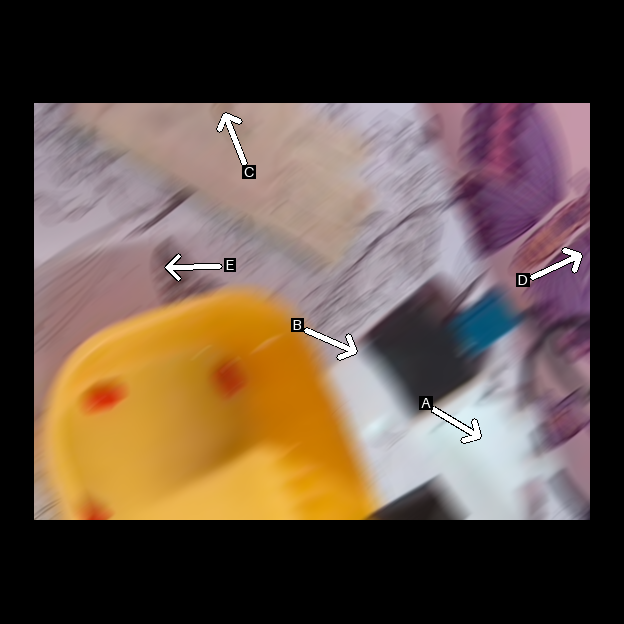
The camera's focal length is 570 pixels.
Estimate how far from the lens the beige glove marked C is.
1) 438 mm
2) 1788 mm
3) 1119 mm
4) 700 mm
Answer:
1
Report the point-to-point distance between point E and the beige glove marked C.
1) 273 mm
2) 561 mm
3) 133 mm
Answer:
3
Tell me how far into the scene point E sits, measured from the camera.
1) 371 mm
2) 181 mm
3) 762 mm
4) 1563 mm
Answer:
1
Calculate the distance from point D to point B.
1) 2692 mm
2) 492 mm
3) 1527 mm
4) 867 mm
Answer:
2
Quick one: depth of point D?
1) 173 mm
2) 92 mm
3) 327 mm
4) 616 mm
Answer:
4
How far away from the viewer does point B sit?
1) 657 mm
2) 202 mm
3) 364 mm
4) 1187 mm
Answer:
2
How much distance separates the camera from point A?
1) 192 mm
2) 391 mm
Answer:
1
